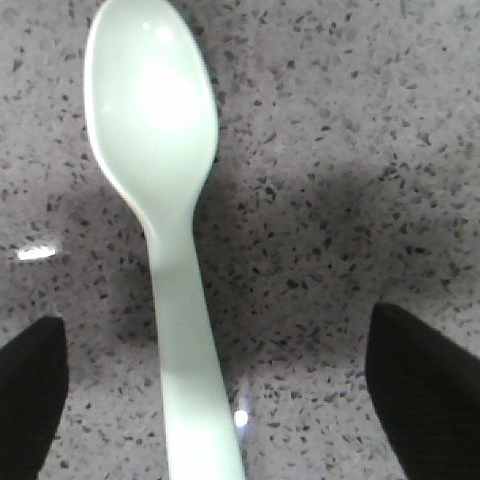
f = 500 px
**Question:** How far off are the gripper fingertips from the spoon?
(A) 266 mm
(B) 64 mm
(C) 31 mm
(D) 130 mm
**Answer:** (B)

